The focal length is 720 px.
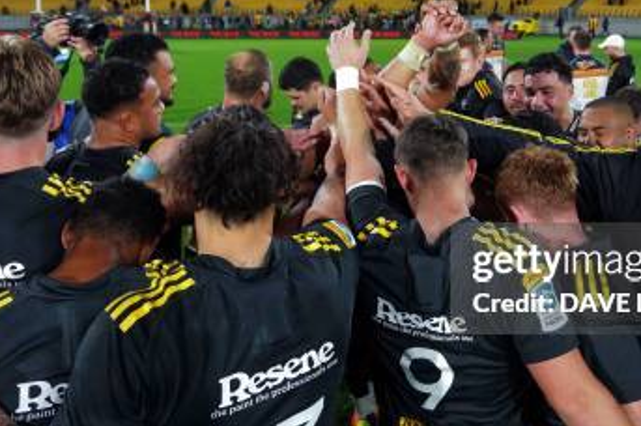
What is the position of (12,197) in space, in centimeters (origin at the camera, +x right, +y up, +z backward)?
(-101, 6, -242)

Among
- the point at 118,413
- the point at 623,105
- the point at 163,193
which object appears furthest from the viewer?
the point at 623,105

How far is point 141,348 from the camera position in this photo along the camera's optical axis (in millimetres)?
1809

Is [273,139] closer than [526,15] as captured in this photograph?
Yes

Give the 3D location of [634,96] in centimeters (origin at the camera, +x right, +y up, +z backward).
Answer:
(214, 80, -482)

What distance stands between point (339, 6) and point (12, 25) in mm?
21456

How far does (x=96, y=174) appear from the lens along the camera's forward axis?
131 inches

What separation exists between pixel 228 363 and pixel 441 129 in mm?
984

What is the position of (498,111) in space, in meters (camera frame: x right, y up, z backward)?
(1.48, 0.85, -5.94)

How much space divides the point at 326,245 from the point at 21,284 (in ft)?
3.13

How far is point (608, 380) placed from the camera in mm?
2320

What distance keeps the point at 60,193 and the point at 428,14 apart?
165 cm

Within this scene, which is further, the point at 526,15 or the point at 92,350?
the point at 526,15

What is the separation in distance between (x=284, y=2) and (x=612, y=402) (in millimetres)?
51910

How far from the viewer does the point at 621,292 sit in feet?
9.03

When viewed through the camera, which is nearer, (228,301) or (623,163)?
(228,301)

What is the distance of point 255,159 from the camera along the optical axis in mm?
1920

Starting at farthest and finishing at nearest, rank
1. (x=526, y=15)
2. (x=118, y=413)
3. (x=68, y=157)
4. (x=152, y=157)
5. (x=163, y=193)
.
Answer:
(x=526, y=15), (x=68, y=157), (x=152, y=157), (x=163, y=193), (x=118, y=413)

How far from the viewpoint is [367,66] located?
3.37 metres

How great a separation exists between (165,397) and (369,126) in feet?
4.54

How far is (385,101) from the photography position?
3.10 m

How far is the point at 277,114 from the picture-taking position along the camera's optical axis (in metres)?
15.0

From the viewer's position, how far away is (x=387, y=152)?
10.6ft
